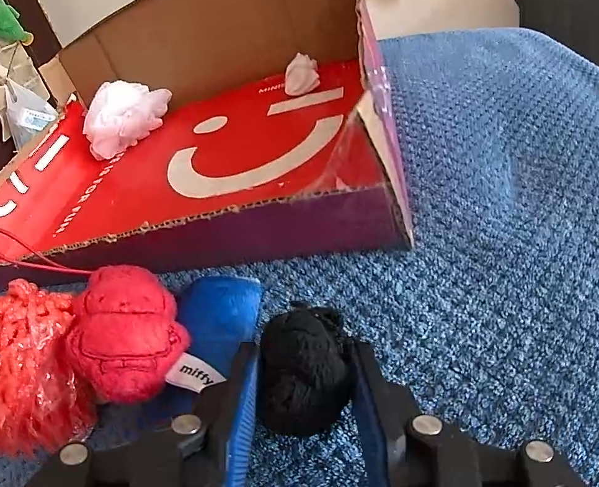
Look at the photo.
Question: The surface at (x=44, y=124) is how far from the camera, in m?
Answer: Around 1.071 m.

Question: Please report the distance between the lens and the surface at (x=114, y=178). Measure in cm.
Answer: I'd say 31.5 cm.

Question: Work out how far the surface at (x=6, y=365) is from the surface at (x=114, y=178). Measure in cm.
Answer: Somewhere around 24.4 cm.

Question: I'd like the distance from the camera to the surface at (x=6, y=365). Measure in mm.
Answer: Its depth is about 103 mm.

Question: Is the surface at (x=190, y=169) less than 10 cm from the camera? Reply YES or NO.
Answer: NO

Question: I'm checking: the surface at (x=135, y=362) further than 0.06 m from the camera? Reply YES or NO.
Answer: YES

